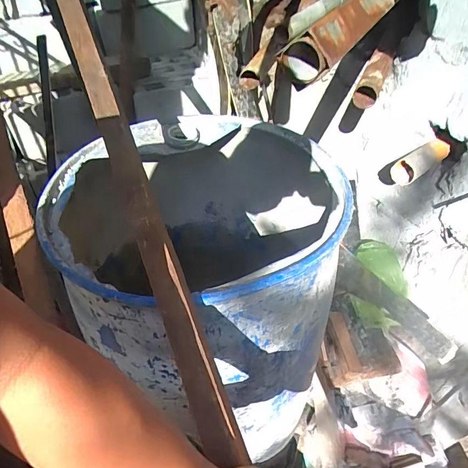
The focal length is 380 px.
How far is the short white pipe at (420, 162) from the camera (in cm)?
93.0
